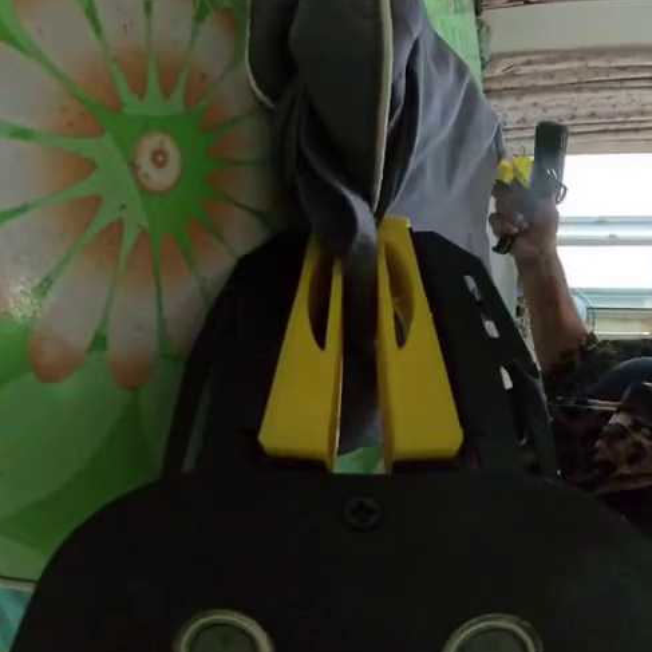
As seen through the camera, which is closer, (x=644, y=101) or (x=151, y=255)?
(x=151, y=255)

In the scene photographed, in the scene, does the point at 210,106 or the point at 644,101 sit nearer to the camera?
the point at 210,106

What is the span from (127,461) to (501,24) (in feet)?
7.298

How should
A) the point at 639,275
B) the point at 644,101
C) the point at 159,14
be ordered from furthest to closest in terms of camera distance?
the point at 639,275 → the point at 644,101 → the point at 159,14

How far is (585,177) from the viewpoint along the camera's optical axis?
7.032 feet

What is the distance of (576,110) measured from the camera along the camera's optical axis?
1.447 meters

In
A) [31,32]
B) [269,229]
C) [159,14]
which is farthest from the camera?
[269,229]

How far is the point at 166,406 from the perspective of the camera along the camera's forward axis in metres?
0.114

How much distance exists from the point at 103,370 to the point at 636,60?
2.230 metres

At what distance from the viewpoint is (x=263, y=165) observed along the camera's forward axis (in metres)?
0.132

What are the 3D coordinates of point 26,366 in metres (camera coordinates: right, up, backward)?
(-0.070, -0.014, -0.074)

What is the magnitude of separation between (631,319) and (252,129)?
3.731 m

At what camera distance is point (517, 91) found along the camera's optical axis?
147.1 cm

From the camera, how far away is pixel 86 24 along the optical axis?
62 mm

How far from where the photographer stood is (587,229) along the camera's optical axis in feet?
7.977

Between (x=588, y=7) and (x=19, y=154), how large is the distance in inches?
89.75

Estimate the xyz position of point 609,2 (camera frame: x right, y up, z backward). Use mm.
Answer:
(1439, 1490, -1036)

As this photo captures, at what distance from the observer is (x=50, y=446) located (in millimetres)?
82

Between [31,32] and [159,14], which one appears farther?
[159,14]

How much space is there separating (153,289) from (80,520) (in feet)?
0.235

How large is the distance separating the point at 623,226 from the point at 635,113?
1.229 metres

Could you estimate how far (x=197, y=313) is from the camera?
4.67 inches

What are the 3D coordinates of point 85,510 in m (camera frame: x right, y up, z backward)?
(-0.067, -0.056, -0.091)
